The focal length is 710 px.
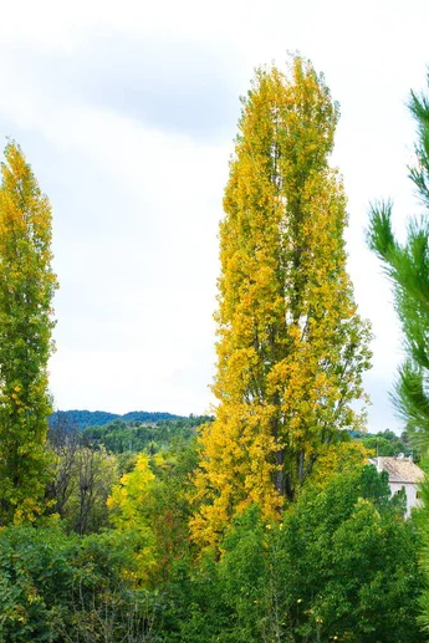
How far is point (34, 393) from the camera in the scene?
53.0ft

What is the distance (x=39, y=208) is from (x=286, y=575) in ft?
38.4

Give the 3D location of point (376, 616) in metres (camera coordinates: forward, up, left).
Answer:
(8.25, -3.38, -1.85)

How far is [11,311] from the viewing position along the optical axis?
1633 cm

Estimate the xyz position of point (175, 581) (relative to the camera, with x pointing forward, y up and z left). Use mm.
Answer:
(9498, -3425, 507)

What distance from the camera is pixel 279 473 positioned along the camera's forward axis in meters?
11.3

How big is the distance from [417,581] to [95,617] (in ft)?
12.6

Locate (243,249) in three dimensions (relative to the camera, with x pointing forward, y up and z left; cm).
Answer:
(1183, 120, -48)

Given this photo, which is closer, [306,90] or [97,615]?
[97,615]

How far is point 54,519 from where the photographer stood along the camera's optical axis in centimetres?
1504

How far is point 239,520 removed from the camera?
29.9ft

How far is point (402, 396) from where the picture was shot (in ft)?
15.5

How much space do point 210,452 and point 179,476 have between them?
425 inches

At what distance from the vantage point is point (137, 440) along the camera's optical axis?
72397 millimetres

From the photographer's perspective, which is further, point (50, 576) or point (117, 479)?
point (117, 479)

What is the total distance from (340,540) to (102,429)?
2869 inches

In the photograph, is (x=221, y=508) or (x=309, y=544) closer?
(x=309, y=544)

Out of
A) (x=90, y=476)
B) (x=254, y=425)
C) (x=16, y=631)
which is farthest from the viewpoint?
(x=90, y=476)

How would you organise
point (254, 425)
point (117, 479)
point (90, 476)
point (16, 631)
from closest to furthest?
point (16, 631)
point (254, 425)
point (90, 476)
point (117, 479)

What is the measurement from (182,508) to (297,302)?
949cm

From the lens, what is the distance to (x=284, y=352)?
11.8 metres

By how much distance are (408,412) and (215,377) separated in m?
7.66

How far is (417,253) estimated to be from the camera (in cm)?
445
